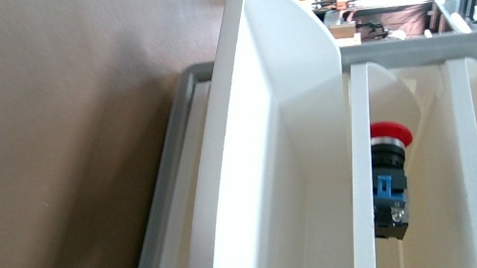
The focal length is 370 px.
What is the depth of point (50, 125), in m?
0.190
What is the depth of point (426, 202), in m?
0.281
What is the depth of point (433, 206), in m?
0.269
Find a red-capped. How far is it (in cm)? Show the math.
Pixel: (381, 129)
Edge pixels: (371, 126), (412, 137)
Size in the image = √((412 − 371)² + (137 − 126)²) = 42 px
Real size ≈ 3.0 cm
Distance = focal length × real size / size in the image = 370 × 3.0 / 42 = 26.4 cm
